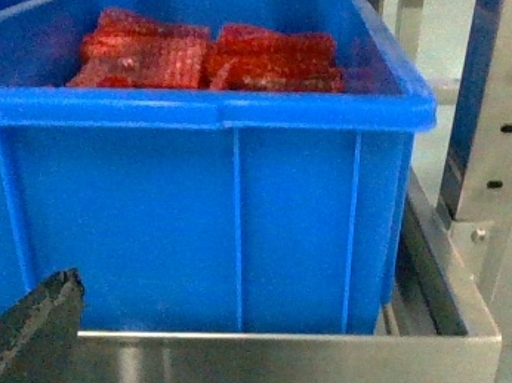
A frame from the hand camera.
**vertical gripper-frame offset to the rail at pixel (268, 371) in cm?**
22.7 cm down.

**How far do I shift left or right to line up with the rail at pixel (268, 371) in cm?**
0.9 cm to the left.

